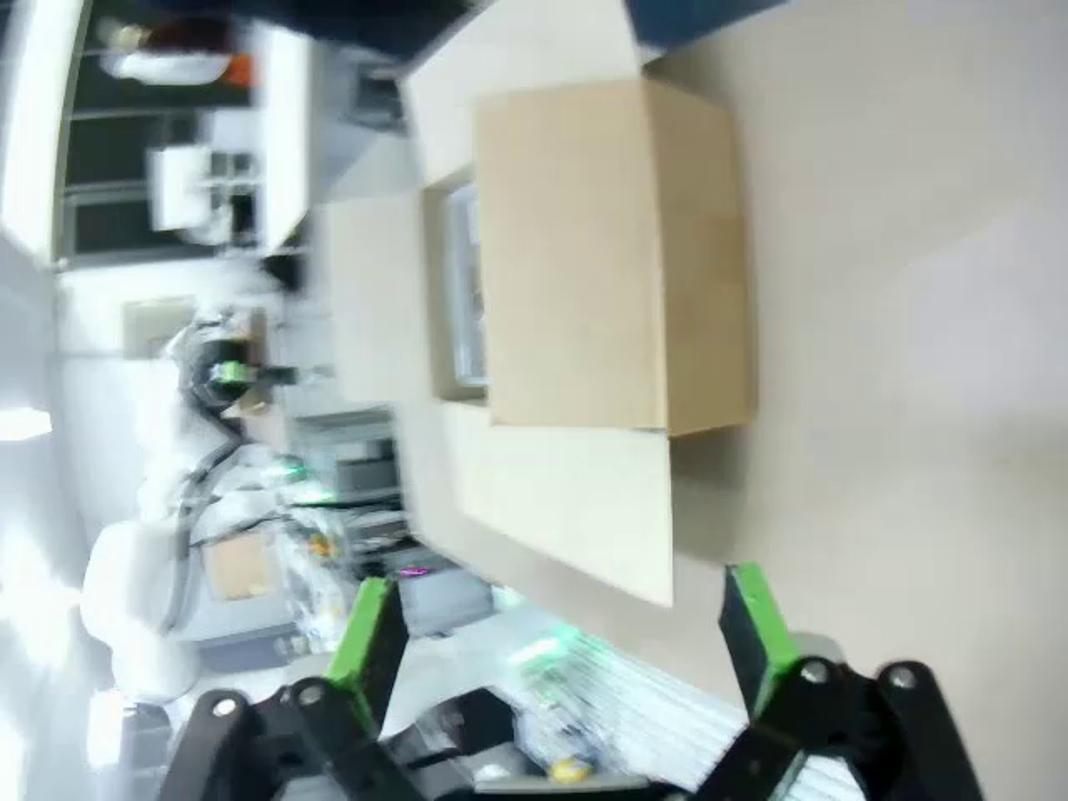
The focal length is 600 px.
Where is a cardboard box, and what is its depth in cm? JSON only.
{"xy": [613, 224], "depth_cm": 38.3}
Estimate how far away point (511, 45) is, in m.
0.449
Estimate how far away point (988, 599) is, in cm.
29.1
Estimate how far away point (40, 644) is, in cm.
238.2
